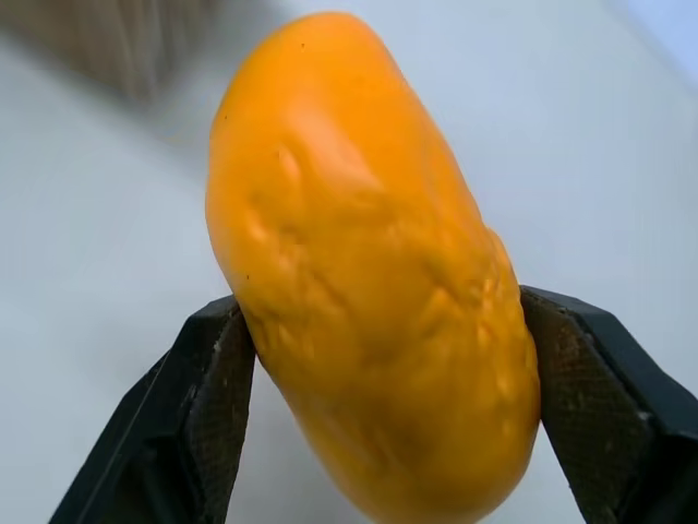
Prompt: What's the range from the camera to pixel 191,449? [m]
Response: 0.061m

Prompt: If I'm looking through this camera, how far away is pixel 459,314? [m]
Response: 0.066m

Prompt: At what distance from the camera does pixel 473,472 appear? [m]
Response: 0.071m

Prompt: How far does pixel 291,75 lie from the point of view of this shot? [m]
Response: 0.070m

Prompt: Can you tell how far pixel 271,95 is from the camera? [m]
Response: 0.070m

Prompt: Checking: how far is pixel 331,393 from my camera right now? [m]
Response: 0.068m

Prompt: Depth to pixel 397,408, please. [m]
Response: 0.066m

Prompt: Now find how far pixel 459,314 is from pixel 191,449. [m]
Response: 0.044m

